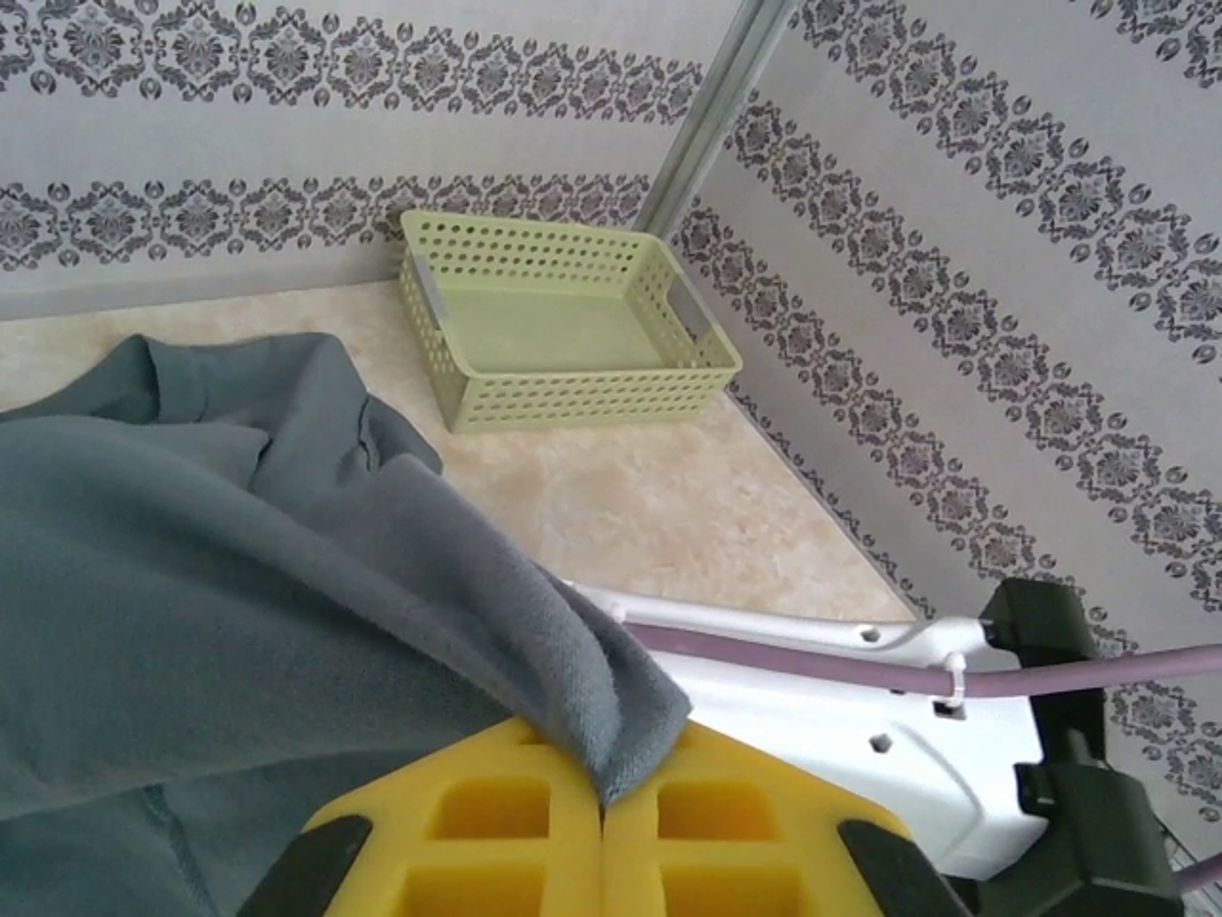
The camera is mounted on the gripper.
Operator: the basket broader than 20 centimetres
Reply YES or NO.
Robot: YES.
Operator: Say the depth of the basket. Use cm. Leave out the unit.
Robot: 78.1
